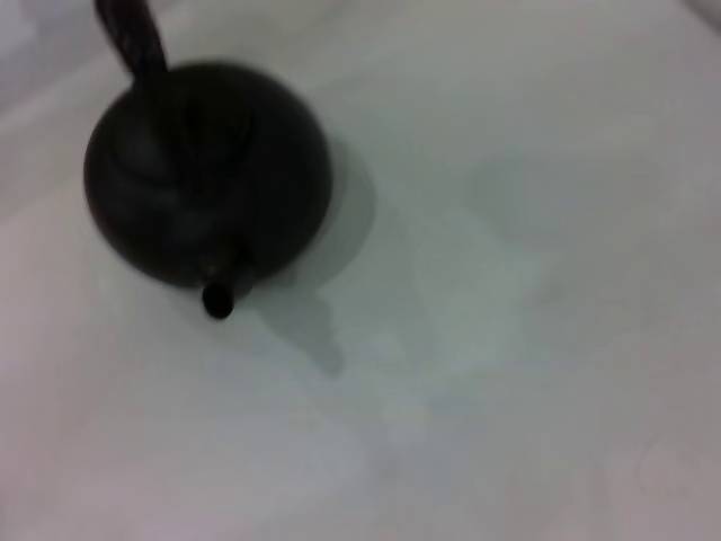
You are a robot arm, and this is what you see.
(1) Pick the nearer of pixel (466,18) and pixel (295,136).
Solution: pixel (295,136)
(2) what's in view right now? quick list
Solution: A dark teapot with a spout and handle, sitting on a pale surface.
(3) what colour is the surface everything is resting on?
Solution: It's a whitish pale grey.
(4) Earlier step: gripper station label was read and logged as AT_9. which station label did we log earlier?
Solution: The logged station label was AT_9.
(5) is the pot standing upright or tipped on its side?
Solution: It's standing upright.
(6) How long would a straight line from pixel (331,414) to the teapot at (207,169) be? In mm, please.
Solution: 132 millimeters
